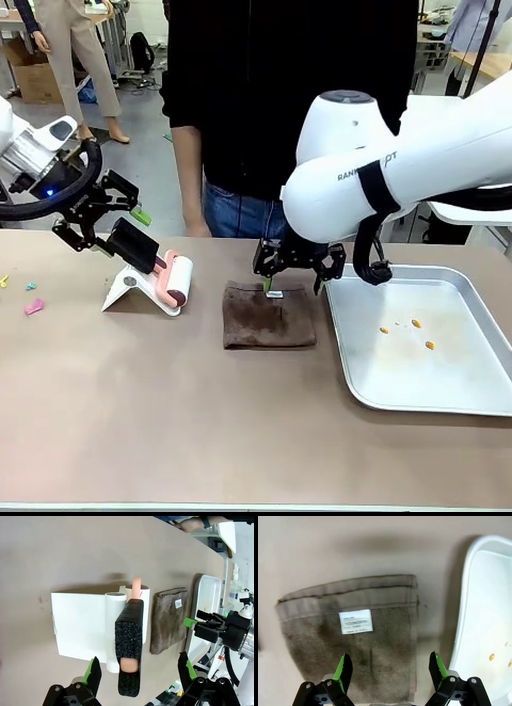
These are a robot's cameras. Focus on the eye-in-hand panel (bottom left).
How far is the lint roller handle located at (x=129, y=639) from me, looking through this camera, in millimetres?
In camera coordinates, the lint roller handle located at (x=129, y=639) has a depth of 108 millimetres.

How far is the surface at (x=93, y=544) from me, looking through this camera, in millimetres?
In camera coordinates, the surface at (x=93, y=544) has a depth of 211 millimetres.

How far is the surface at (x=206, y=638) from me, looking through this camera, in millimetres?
In camera coordinates, the surface at (x=206, y=638) has a depth of 293 millimetres.

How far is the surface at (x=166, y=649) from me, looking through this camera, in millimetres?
In camera coordinates, the surface at (x=166, y=649) has a depth of 435 millimetres.

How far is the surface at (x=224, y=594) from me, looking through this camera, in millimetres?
In camera coordinates, the surface at (x=224, y=594) has a depth of 1442 millimetres.

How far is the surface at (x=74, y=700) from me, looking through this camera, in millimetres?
In camera coordinates, the surface at (x=74, y=700) has a depth of 81 millimetres.

